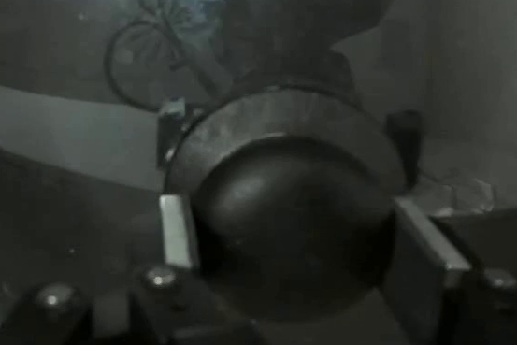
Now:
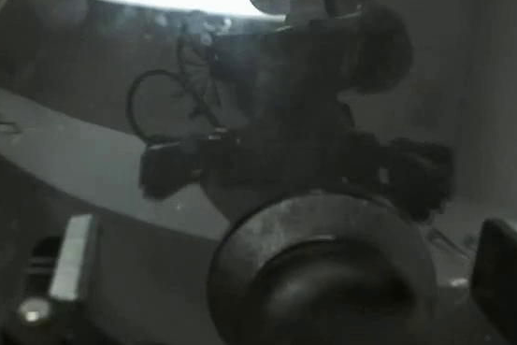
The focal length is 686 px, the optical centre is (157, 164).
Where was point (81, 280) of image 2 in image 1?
on the gripper
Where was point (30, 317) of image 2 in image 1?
on the gripper
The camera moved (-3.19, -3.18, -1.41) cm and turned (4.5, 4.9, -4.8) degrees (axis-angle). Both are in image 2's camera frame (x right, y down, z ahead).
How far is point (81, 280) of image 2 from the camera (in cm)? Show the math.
Same point in image 1: it moves with the camera, so can't triangulate
Depth by eye ~ 12.7 cm
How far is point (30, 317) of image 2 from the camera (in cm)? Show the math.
Same point in image 1: it moves with the camera, so can't triangulate
Depth by eye ~ 11.3 cm
